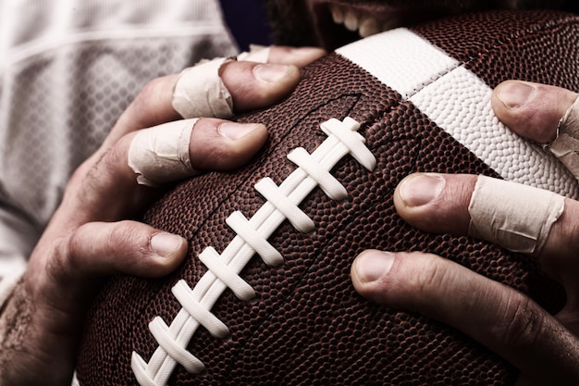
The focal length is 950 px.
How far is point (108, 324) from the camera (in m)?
0.322
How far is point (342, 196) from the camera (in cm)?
29.2
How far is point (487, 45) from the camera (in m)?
0.318
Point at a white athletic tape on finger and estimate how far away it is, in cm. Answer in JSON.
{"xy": [513, 214], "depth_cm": 28.4}
